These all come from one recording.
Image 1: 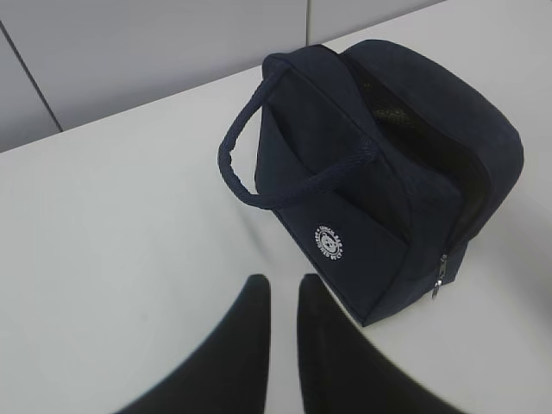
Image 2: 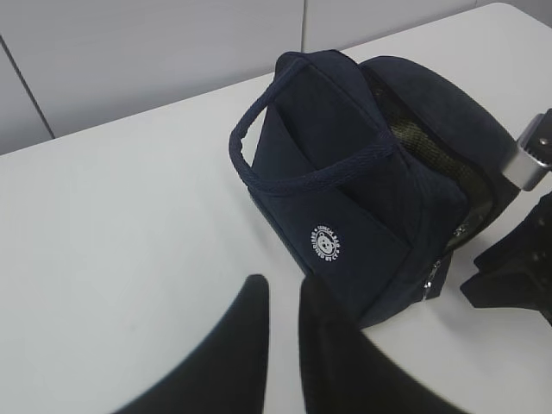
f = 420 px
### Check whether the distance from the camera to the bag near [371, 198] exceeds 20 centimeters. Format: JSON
{"value": true}

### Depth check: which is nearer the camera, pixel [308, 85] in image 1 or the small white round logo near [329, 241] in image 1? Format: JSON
{"value": "pixel [308, 85] in image 1"}

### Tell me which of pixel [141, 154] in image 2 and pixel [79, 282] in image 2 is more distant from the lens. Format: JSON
{"value": "pixel [141, 154] in image 2"}

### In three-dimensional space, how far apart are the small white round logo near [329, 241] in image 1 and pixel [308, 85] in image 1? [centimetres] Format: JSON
{"value_cm": 13.8}

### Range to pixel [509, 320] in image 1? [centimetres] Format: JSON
{"value_cm": 41.6}

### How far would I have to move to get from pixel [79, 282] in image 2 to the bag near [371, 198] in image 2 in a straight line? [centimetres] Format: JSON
{"value_cm": 31.3}

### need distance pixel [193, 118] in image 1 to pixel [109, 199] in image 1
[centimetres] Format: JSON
{"value_cm": 16.3}

